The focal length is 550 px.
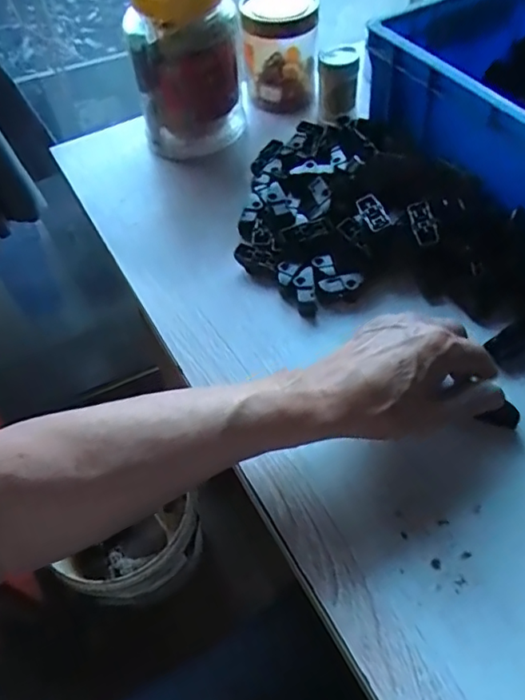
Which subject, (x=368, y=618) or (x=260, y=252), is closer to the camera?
(x=368, y=618)

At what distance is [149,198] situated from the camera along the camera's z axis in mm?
594

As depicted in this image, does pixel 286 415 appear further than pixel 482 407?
No

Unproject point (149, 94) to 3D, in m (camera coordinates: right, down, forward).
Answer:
(-0.119, -0.268, 0.583)

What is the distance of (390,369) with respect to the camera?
347 mm

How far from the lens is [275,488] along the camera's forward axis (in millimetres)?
371

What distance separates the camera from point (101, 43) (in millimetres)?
1189

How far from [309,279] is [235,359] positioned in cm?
9.6

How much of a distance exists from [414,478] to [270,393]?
0.123 m

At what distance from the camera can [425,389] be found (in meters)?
0.354

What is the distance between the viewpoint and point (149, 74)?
1.839 ft

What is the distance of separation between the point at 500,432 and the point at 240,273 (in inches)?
10.29

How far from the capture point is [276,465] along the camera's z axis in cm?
37.5

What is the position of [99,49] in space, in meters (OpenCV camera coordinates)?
(-0.355, -0.655, 1.209)

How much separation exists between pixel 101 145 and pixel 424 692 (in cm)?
61.7

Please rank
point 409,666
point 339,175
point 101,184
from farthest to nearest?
point 101,184, point 339,175, point 409,666

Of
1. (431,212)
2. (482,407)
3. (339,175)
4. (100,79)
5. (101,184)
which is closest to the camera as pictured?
(482,407)

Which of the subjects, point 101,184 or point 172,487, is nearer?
point 172,487

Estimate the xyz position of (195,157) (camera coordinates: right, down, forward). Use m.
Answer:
(-0.075, -0.215, 0.618)

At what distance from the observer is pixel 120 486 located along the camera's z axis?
1.054ft

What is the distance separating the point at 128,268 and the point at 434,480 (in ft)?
1.083

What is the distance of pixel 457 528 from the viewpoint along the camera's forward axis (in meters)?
0.363

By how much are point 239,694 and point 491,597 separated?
0.267 m
